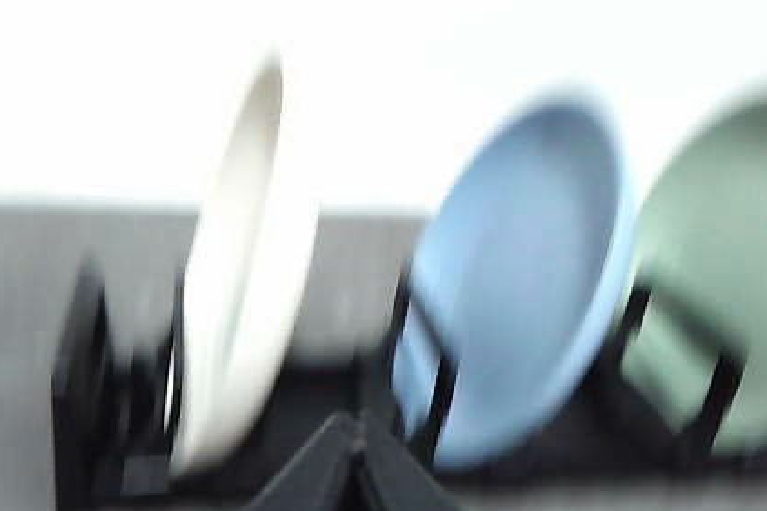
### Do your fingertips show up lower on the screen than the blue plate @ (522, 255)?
yes

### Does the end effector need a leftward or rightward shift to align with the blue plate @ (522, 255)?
right

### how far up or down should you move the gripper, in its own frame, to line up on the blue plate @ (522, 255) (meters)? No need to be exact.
down by 0.08m

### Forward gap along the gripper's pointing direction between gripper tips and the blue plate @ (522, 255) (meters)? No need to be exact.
0.34m

